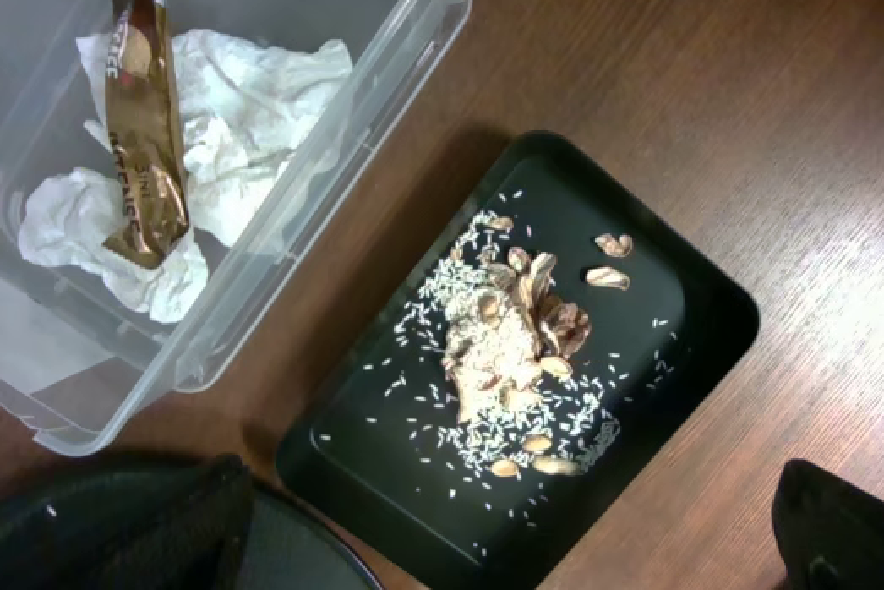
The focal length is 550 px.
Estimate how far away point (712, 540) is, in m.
0.392
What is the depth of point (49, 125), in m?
0.339
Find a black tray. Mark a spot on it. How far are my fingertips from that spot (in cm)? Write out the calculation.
Where the fingertips would meet: pixel (507, 486), depth: about 9.5 cm
Black tray: pixel (350, 465), depth: about 37.7 cm
Ahead = object depth - fingertip depth = 37.7 - 9.5 = 28.2 cm
Right of the fingertips: about -10.9 cm
Down from the fingertips: about 9.0 cm
Total distance = sqrt(ahead^2 + right^2 + down^2) = sqrt(28.2^2 + (-10.9)^2 + 9.0^2) = 31.5 cm
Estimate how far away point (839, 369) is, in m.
0.375
